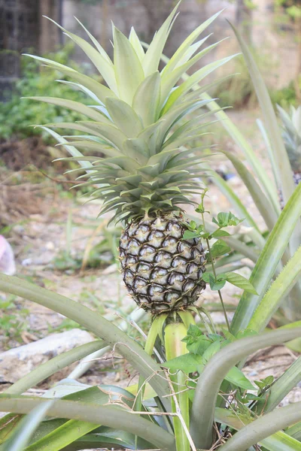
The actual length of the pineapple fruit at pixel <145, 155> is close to 33.3 centimeters.
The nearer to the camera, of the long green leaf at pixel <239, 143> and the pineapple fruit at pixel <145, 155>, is the pineapple fruit.
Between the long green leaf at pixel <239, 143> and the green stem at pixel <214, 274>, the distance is 42.6 centimeters.
